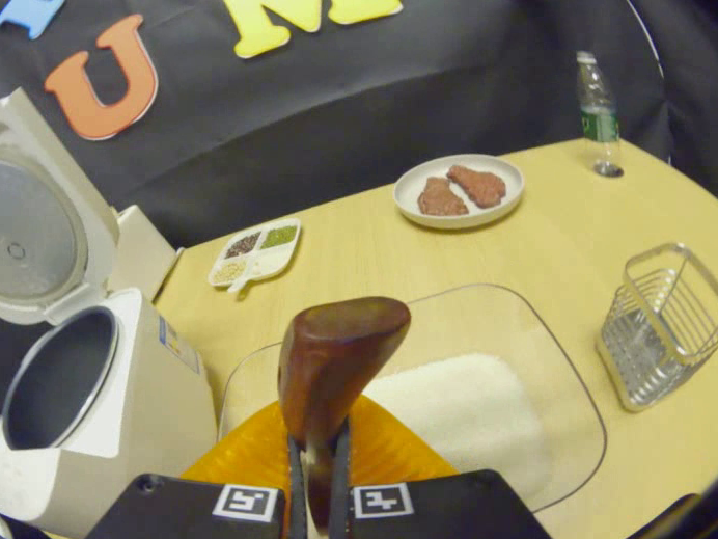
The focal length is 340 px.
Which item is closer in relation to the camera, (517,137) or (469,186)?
(469,186)

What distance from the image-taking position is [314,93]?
22.00 inches

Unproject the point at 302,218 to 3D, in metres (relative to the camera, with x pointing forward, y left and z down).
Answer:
(0.604, 0.103, -0.107)

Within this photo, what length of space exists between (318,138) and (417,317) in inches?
18.18

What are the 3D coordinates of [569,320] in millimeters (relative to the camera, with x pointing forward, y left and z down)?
(270, -203, 55)

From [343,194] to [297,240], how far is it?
213mm

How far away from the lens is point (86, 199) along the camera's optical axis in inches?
7.93

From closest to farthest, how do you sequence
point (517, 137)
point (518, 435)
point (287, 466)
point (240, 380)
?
point (287, 466)
point (518, 435)
point (240, 380)
point (517, 137)

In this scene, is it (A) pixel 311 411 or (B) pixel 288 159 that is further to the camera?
(B) pixel 288 159

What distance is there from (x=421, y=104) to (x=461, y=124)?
0.309 feet

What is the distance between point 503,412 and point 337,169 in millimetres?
578

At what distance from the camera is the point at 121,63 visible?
447mm

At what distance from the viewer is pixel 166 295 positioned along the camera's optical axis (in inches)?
20.85

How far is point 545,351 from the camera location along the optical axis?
0.255 meters

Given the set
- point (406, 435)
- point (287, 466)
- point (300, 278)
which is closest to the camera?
point (287, 466)

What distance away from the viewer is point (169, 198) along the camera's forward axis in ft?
2.120

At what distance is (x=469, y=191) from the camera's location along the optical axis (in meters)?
0.480

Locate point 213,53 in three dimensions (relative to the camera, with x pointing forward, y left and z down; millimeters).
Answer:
(486, 272, -495)

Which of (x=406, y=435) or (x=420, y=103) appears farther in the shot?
(x=420, y=103)

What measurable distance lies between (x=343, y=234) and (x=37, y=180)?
0.425m

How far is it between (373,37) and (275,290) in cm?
56.3

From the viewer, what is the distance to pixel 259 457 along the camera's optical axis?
8.6 centimetres

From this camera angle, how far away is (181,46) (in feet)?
1.511
